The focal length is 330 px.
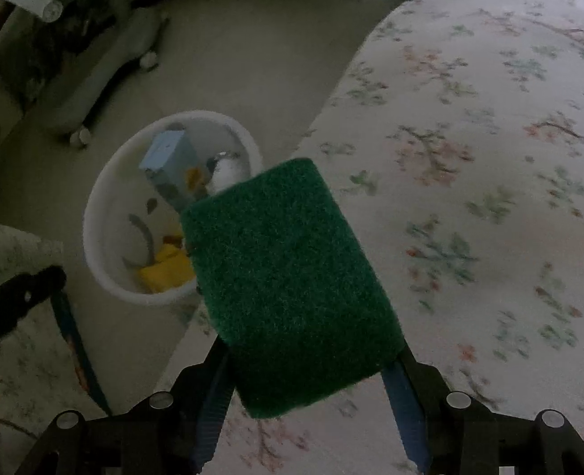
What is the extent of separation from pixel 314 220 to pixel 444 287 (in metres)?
0.111

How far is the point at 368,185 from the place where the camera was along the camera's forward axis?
206 millimetres

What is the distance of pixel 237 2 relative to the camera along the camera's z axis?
0.922 m

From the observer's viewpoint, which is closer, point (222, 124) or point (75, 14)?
point (222, 124)

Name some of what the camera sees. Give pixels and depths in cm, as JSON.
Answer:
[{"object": "scouring sponge", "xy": [289, 286], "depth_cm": 8.9}]

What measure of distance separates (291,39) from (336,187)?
736mm

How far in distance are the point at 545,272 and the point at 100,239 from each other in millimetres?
358

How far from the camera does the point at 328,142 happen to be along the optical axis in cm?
23.0

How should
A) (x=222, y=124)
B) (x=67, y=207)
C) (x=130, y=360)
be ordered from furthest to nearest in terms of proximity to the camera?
(x=67, y=207) > (x=130, y=360) > (x=222, y=124)

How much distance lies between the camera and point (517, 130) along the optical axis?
0.188m

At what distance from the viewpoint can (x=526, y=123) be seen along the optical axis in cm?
18.8

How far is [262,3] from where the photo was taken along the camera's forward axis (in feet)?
2.886

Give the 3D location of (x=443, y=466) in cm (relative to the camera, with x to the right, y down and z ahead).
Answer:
(2.9, 4.5, 4.9)

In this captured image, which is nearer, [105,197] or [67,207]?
[105,197]

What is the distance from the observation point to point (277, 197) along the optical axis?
0.099 m

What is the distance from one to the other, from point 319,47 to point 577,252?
2.486 ft

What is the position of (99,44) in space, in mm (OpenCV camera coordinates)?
(-685, -677, 887)

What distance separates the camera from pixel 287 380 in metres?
0.082
